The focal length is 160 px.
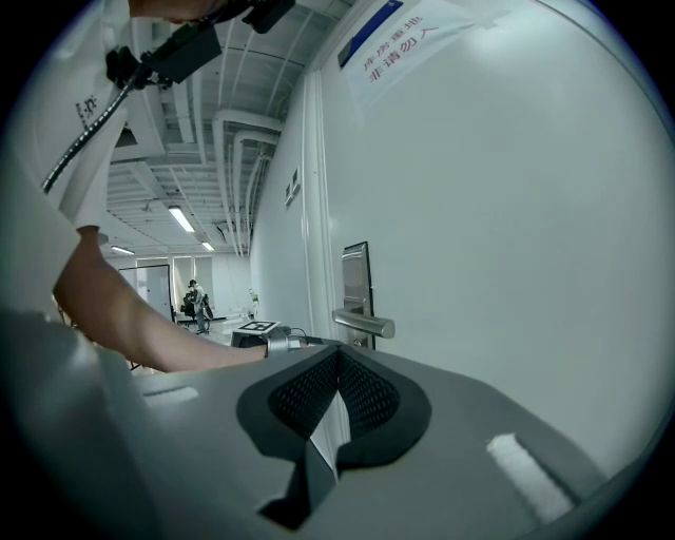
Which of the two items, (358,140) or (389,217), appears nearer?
(389,217)

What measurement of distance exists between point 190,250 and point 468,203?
16.588 ft

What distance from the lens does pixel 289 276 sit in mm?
716

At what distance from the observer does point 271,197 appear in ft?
3.672

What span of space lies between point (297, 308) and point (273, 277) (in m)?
0.524

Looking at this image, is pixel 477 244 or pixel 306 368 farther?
pixel 477 244

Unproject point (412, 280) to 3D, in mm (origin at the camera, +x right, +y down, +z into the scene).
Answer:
(100, 17, 203)

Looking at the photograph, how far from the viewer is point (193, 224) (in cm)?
258.9

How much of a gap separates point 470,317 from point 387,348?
5.68 inches

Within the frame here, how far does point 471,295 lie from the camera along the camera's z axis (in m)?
0.137

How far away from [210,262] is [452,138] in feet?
15.749

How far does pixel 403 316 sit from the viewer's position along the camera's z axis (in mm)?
217

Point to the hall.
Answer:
(194,300)

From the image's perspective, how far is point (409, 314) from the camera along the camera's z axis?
0.680ft

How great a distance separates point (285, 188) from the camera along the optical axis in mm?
773

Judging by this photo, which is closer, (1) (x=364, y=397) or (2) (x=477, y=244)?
(1) (x=364, y=397)

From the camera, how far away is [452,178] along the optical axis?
0.472ft

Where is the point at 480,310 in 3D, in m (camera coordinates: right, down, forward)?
(0.146, 0.044, 0.128)
